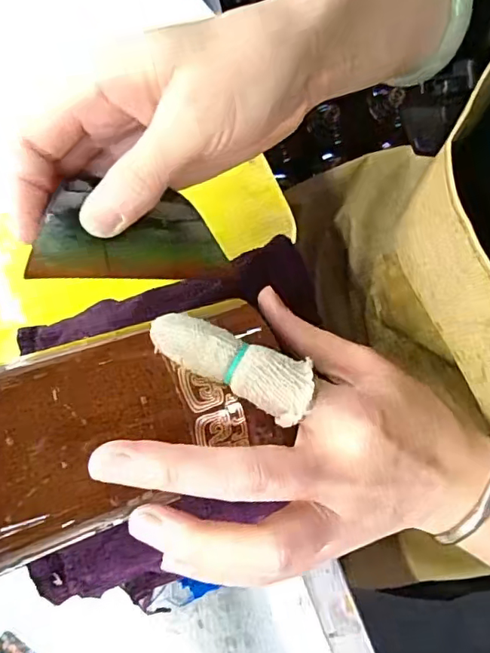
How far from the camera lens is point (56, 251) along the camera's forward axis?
20.6 centimetres

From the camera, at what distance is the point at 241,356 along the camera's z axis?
0.640 feet

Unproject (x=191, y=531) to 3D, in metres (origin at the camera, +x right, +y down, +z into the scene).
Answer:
(-0.018, 0.071, 0.177)

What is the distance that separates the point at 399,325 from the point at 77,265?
0.632 ft

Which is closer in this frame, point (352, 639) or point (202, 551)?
point (202, 551)

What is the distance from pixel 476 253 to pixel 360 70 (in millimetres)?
122

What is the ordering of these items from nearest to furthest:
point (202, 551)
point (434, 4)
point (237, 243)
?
point (202, 551) < point (434, 4) < point (237, 243)

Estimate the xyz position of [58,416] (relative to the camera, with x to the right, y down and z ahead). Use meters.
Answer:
(-0.069, 0.033, 0.190)

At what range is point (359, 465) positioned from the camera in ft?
0.653

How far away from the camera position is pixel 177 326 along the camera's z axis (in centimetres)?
20.1

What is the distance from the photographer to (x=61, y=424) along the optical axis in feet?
0.620

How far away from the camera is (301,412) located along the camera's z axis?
7.48 inches

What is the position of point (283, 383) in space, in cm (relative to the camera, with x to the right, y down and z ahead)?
(1.4, 2.1, 19.2)

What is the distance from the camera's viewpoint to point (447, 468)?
0.228 m

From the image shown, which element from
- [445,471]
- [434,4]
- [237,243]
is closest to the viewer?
[445,471]

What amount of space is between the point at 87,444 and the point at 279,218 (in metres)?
0.200

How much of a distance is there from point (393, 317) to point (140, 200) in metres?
0.173

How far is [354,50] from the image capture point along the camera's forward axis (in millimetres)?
232

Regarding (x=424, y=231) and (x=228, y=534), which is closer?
(x=228, y=534)

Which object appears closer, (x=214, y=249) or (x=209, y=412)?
(x=209, y=412)

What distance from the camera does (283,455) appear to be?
188mm

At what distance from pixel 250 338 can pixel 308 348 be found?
0.028 m

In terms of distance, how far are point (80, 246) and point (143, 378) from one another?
60 mm
